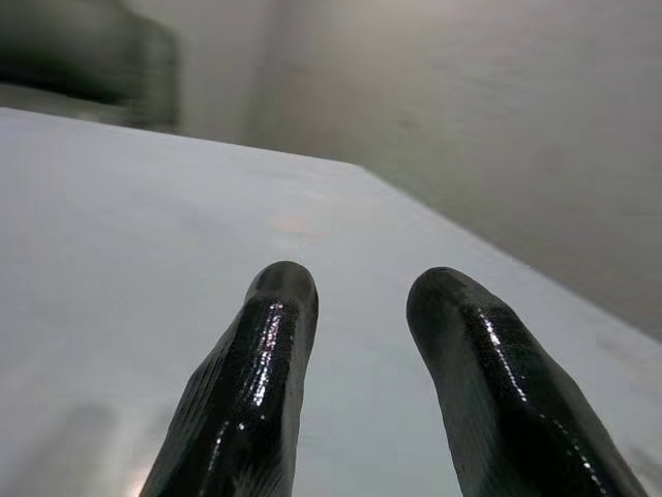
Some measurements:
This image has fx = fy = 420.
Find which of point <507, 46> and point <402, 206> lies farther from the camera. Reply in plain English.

Point <507, 46> is farther.

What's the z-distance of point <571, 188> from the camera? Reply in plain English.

Somewhere near 86.7 centimeters.

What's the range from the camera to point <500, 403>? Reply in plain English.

6.2 centimeters, roughly.

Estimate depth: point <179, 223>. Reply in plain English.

43.7 centimeters or so.

